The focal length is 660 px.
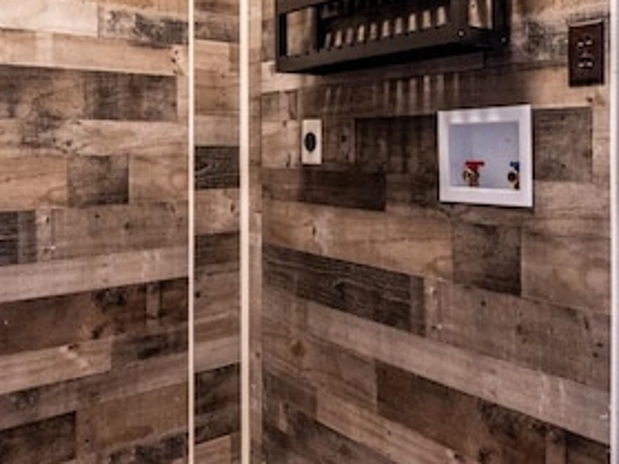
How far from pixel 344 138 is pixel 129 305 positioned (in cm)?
78

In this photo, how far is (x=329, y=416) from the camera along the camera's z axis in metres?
1.91

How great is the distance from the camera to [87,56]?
177 cm

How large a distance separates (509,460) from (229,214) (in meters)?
1.08

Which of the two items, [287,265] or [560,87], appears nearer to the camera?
[560,87]

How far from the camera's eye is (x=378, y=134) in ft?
5.40

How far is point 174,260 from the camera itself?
6.57ft

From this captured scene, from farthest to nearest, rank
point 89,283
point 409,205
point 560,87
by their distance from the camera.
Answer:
point 89,283 > point 409,205 > point 560,87

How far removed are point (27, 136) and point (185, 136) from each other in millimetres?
445

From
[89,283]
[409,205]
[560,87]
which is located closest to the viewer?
[560,87]

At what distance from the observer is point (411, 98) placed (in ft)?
5.07

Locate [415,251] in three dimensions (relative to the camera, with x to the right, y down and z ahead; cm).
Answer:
(25, 4, 158)

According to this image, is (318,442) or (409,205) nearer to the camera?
(409,205)

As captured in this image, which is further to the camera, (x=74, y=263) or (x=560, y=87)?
(x=74, y=263)

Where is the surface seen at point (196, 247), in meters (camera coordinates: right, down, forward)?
(-0.35, 0.04, 2.04)

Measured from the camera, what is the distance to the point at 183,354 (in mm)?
2059

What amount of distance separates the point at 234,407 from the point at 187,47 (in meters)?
1.14

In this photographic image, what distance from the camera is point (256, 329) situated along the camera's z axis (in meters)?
2.15

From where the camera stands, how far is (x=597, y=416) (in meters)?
1.27

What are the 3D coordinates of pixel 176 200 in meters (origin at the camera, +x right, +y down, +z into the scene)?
(-0.40, -0.10, 1.98)

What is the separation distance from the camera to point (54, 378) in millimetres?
1845

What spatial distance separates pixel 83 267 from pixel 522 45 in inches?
50.5

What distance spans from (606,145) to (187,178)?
1225mm
